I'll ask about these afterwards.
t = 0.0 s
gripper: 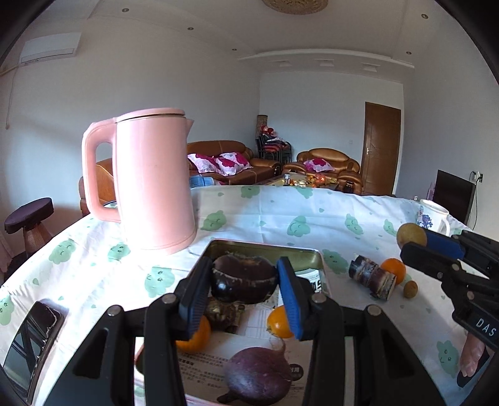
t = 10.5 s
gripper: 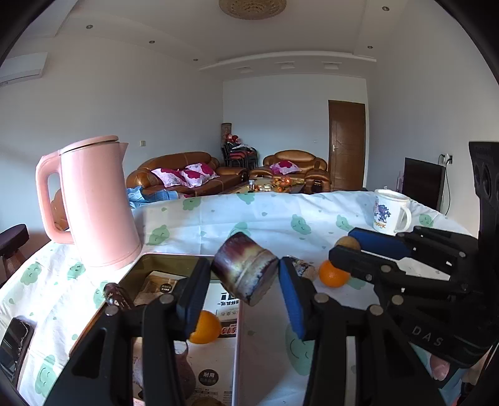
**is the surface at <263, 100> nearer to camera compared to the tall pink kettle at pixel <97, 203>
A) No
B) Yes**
A

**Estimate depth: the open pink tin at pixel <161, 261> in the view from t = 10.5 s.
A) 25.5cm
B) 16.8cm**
A

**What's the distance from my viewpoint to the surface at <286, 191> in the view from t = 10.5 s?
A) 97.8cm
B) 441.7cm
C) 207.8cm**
C

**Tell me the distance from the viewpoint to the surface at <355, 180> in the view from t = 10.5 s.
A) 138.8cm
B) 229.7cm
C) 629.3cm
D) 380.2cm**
D

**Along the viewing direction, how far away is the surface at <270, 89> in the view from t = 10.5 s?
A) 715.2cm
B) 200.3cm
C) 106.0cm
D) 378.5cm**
D

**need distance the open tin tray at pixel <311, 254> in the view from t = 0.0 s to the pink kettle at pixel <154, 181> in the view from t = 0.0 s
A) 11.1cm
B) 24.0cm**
B

